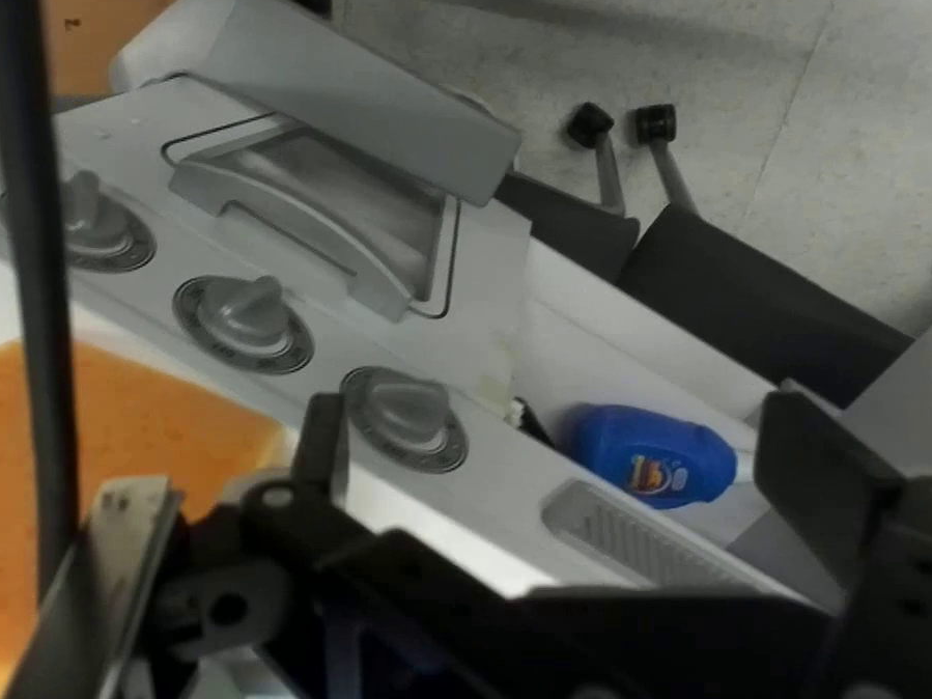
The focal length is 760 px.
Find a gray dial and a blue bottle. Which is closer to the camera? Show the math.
Gray dial: pixel (408, 415), depth ≈ 30.1 cm
Blue bottle: pixel (641, 455), depth ≈ 49.6 cm
Compare the depths: 30.1 < 49.6
Answer: gray dial
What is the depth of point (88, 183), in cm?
30.0
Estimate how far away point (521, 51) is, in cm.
105.9
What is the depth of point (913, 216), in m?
1.054
